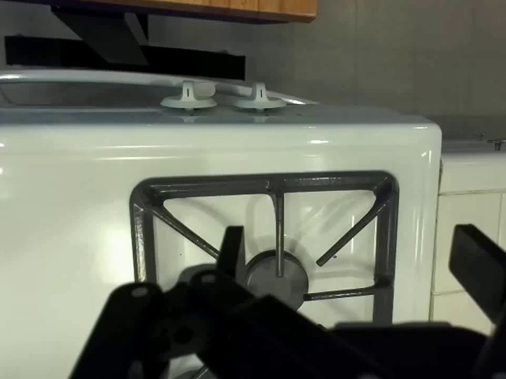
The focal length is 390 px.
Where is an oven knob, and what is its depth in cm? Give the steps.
Location: (258, 101)
Endpoints: (259, 82), (259, 110)
Span in pixels = 110 - 82 = 28 px
Real span ~ 2.9 cm
Distance = focal length * real span / span in pixels = 390 * 2.9 / 28 = 40.4 cm
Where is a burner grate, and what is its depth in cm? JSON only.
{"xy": [157, 190], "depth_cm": 33.0}
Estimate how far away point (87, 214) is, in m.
0.328
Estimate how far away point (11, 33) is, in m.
0.989
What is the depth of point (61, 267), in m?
0.333
